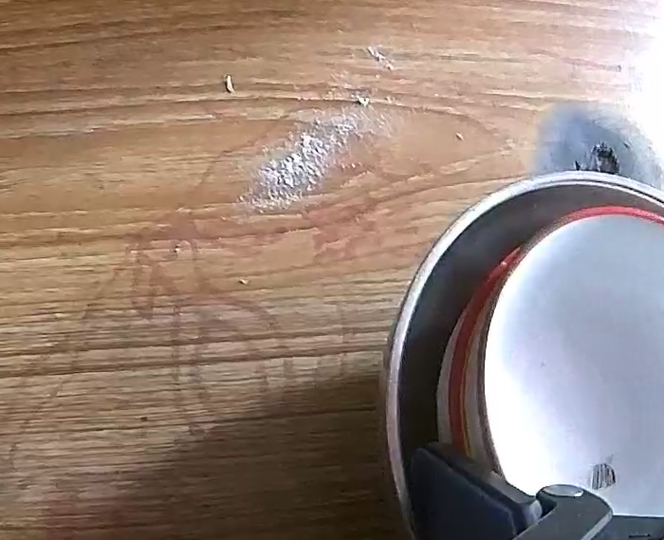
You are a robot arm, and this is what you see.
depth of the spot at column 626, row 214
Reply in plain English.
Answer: Around 15.7 centimetres.
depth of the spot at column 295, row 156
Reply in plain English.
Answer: Around 22.7 centimetres.
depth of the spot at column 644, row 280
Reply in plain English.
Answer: Around 16.1 centimetres.
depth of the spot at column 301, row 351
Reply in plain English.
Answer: Around 20.1 centimetres.
